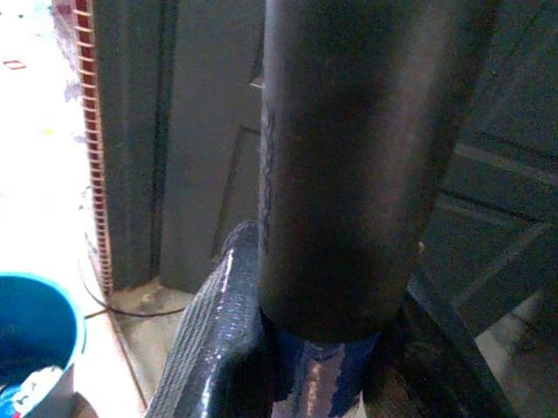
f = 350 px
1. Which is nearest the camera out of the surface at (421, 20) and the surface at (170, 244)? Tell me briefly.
Should be the surface at (421, 20).
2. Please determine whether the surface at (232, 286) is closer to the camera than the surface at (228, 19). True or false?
true
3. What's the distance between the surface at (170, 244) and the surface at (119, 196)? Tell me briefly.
~17.4 centimeters
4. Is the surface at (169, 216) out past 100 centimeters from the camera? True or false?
false
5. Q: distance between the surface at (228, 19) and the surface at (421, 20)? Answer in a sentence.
The distance is about 48.2 centimeters.
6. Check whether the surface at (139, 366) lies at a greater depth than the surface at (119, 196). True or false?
true
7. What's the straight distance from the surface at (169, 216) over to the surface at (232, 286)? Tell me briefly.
71.4 centimeters or so.
